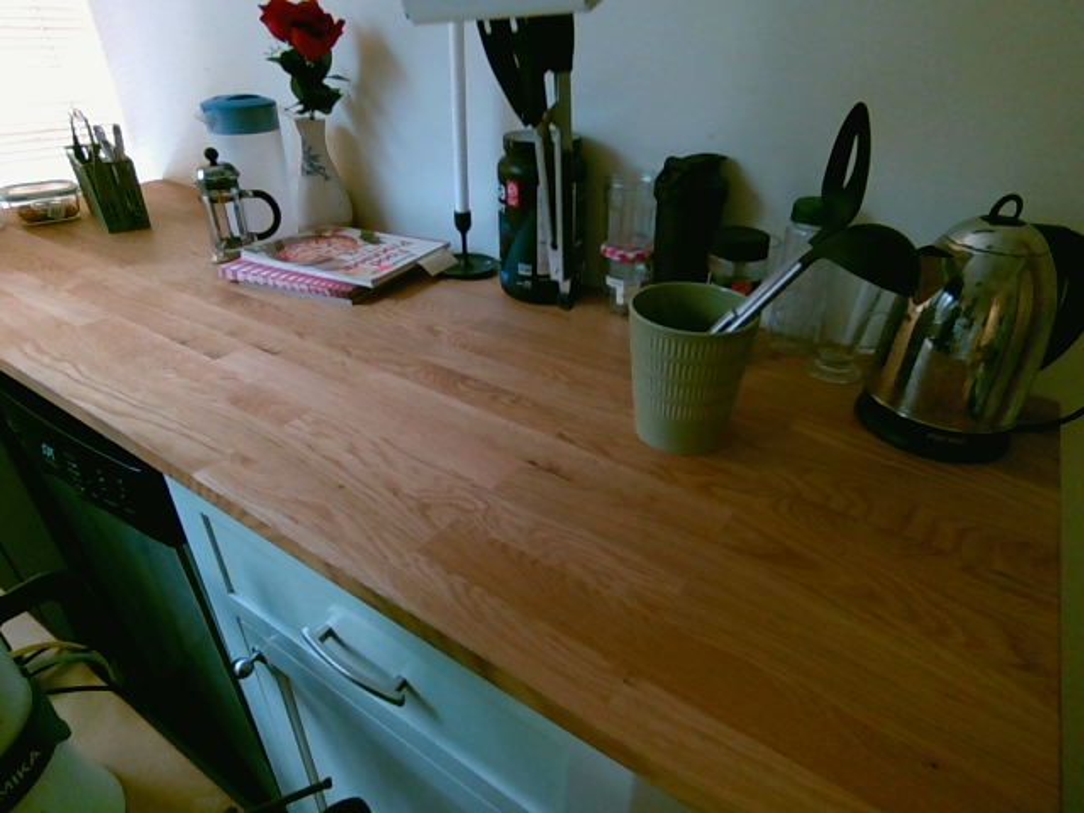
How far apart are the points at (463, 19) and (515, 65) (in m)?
0.058
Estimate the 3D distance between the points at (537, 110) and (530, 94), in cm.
2.3
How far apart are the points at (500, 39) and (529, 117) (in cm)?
7.0
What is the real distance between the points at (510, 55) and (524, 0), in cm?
5.4
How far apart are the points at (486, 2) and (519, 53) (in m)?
0.047
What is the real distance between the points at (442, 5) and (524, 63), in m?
0.086
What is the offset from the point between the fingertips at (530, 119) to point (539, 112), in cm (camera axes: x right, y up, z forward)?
0.8, 0.4, -0.7
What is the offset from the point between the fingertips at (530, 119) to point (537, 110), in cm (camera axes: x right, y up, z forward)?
0.7, 0.4, -1.0
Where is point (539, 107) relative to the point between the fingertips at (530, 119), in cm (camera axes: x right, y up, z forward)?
0.8, 0.7, -1.0
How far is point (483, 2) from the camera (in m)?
0.561
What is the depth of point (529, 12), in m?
0.547
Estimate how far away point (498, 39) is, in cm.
58.6
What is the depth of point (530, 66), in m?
0.595
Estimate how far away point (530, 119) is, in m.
0.628
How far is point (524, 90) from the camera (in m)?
0.609
